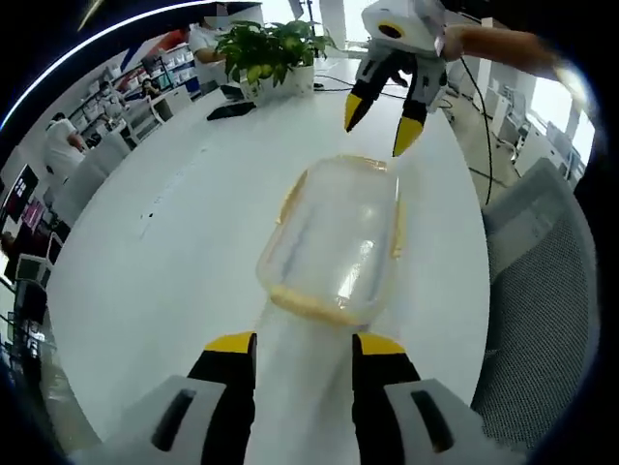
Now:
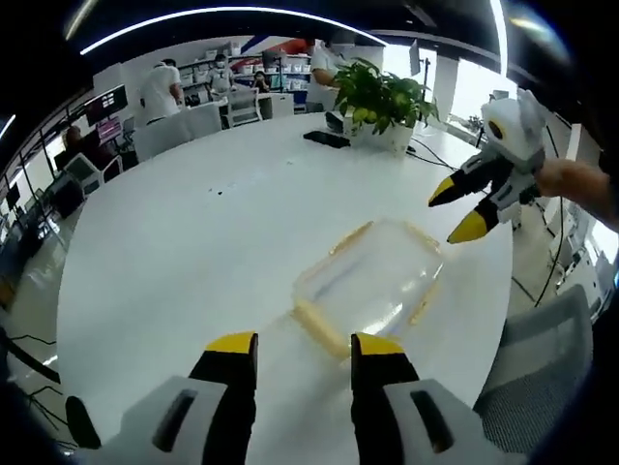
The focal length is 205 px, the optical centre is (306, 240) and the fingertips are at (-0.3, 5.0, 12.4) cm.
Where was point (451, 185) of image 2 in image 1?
[359, 101]
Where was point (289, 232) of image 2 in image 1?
[231, 218]
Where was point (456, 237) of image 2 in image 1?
[400, 149]
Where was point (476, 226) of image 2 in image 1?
[412, 130]
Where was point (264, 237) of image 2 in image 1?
[210, 235]
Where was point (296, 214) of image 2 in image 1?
[229, 197]
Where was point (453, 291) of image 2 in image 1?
[418, 200]
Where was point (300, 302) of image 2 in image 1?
[273, 289]
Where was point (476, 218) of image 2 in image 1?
[409, 123]
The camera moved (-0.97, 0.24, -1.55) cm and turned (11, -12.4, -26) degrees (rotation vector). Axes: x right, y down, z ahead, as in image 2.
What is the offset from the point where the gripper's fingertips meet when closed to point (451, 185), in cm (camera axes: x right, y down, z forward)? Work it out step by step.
Same point in image 1: (359, 101)
Lens distortion: too large to triangulate
Depth by eye: about 20.6 cm
Right of the camera: about 18.5 cm
Down from the camera: about -7.0 cm
Offset = (right, down, depth) - fingertips = (18.5, -7.0, 20.6) - (-0.3, 5.0, 12.4) = (18.8, -12.0, 8.2) cm
Is that point where the fingertips would close? no
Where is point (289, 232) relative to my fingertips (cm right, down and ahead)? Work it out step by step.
Same point in image 1: (231, 218)
Lens distortion: small
With the camera's turn undone = (231, 218) rotated by (-11, 12.4, 26) degrees = (285, 237)
Shift in y = 237 - 232 = 5 px, too small to triangulate
Depth by eye: about 33.2 cm
Right of the camera = (x - centre x) * depth / focal length = (289 - 306) * 33.2 / 205 = -2.8 cm
Down from the camera = (y - centre y) * depth / focal length = (232 - 240) * 33.2 / 205 = -1.3 cm
Offset = (right, down, depth) - fingertips = (-2.8, -1.3, 33.2) - (-0.3, 5.0, 12.4) = (-2.5, -6.3, 20.8) cm
Is that point where the fingertips would close? no
